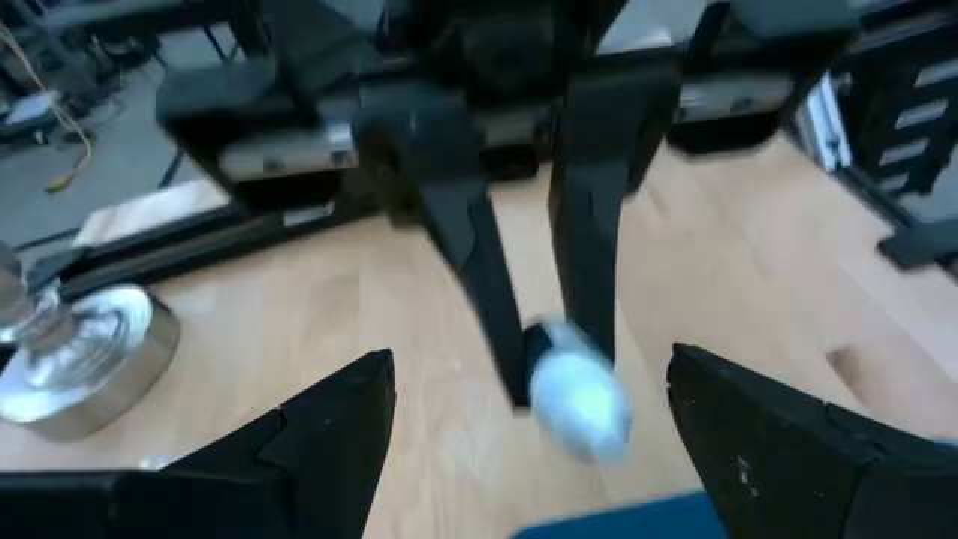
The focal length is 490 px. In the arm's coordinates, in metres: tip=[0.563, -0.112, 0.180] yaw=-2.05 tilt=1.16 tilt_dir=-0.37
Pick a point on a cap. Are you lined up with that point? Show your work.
Cap: at (577, 403)
Going straight down, the gripper lands at: (527, 358)
Offset right in the picture ≈ 0.010 m
Offset up in the picture ≈ -0.020 m
Picture right, in the arm's axes = (cos(yaw), sin(yaw)) = (cos(-2.05), sin(-2.05)) = (-0.461, -0.887)
Picture up, in the arm's axes = (-sin(yaw), cos(yaw)) = (0.887, -0.461)
Move = offset right · picture right + offset up · picture up = 0.010 · (-0.461, -0.887) + (-0.020) · (0.887, -0.461) = (-0.022, 0.000) m
Target = tip + move = (0.563, -0.112) + (-0.022, 0.000) = (0.541, -0.112) m
Length of the move = √((-0.022)² + 0.000²) = 0.022 m
Lined up (within 0.02 m)? 0.022 ≥ 0.02, so no
